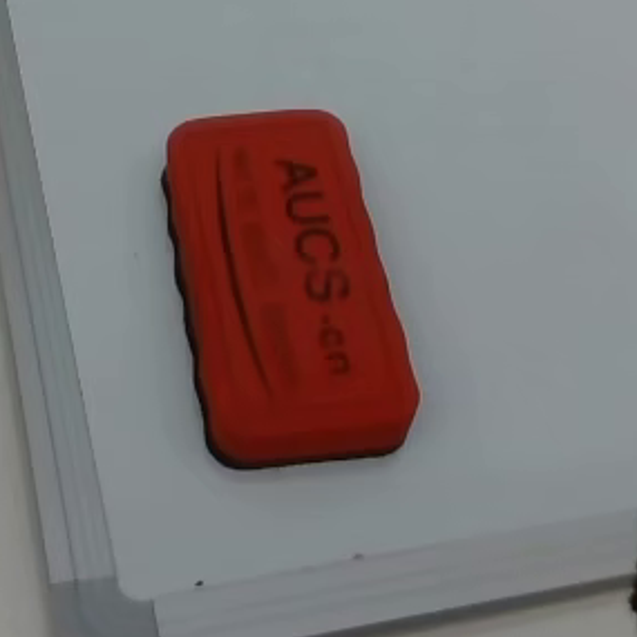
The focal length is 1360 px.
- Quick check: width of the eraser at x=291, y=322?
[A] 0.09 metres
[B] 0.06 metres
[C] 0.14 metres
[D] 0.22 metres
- B
